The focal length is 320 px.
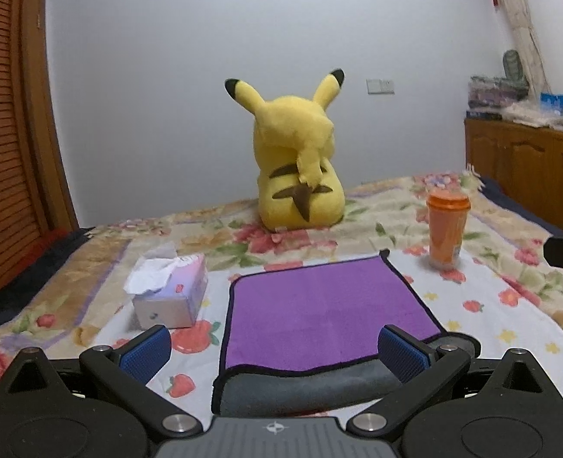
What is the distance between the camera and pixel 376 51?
162.3cm

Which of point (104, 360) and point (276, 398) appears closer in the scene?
point (104, 360)

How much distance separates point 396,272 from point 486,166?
1.575 metres

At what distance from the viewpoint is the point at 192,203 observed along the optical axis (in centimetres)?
183.7

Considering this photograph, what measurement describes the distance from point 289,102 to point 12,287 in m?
0.824

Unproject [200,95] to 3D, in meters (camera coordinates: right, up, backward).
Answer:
(-0.440, 0.747, -1.638)

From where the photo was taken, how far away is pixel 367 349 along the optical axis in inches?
14.36

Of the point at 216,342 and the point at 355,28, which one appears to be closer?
the point at 216,342

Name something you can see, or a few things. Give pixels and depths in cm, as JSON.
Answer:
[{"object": "yellow Pikachu plush", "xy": [295, 160], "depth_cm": 80.5}, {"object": "grey underside", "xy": [299, 391], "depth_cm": 29.8}, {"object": "orange lidded cup", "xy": [446, 230], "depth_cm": 50.5}, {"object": "tissue box", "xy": [170, 295], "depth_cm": 43.9}, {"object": "purple towel", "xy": [326, 309], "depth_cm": 45.8}]

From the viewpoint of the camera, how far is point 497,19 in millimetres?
1475

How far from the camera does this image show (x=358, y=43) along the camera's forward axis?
1.605m

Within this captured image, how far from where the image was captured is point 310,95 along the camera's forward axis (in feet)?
5.553

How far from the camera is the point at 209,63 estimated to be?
1.586m

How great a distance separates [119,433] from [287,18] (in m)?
1.926

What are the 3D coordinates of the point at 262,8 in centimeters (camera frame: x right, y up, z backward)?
(-10.2, 124.2, -150.1)

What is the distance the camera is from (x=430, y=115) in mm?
1760

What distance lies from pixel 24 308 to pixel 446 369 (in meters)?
0.722

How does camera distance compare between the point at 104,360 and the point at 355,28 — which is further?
the point at 355,28
